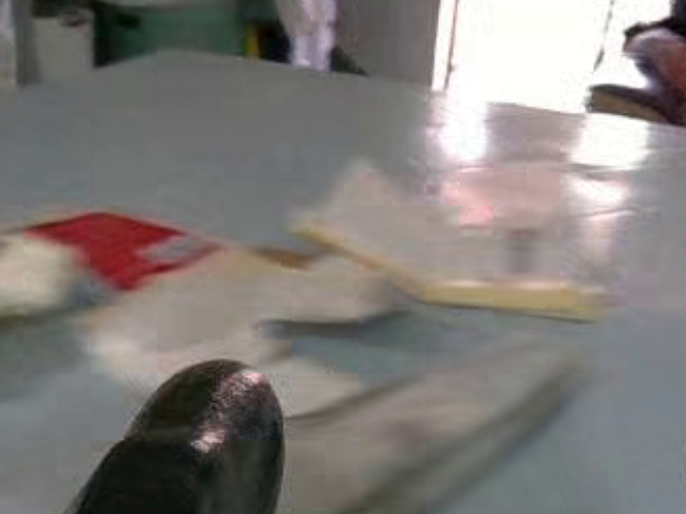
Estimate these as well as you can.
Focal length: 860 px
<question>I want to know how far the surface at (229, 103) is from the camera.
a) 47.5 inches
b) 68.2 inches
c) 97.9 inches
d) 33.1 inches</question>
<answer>d</answer>
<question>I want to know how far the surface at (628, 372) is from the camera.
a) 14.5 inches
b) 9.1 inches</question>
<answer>a</answer>
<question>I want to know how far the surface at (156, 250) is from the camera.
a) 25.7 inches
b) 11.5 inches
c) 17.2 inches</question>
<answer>c</answer>
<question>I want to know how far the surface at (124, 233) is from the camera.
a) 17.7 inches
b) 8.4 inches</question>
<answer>a</answer>
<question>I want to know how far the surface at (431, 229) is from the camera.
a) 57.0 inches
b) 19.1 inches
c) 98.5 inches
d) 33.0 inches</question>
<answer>b</answer>
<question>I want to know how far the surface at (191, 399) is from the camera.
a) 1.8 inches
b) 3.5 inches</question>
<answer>b</answer>
